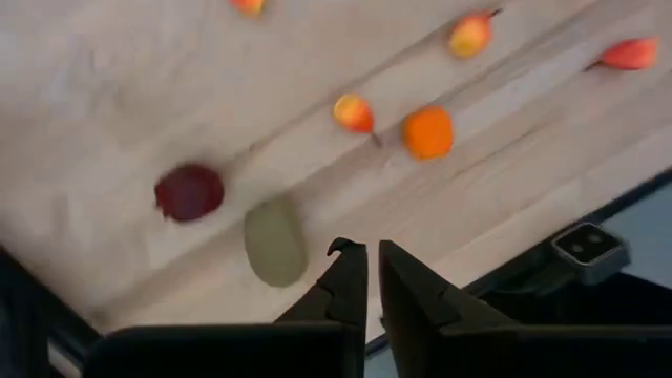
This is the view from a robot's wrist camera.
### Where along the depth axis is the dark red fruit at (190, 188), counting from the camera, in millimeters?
241 mm

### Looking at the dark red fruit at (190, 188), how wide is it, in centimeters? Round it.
5 cm

